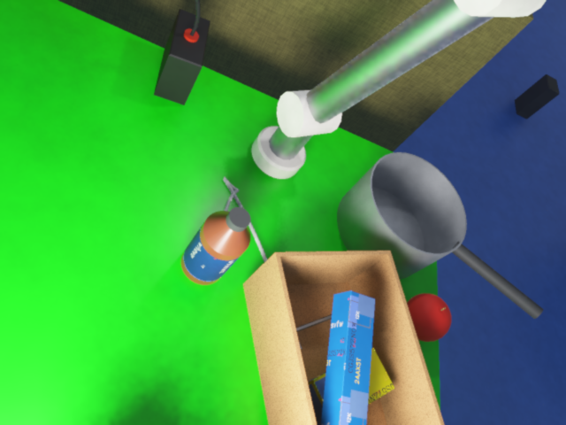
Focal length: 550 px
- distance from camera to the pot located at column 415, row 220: 1075 mm
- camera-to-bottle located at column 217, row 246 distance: 726 mm
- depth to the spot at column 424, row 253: 886 mm
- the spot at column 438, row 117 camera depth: 2549 mm
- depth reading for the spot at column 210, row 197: 896 mm
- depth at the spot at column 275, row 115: 1049 mm
